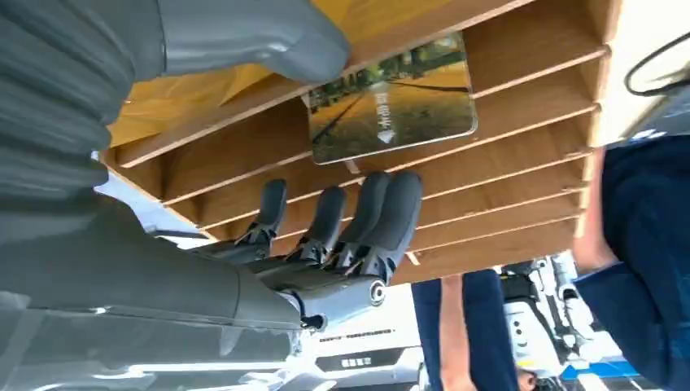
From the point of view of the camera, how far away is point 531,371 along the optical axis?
169.4 cm

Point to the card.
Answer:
(391, 98)
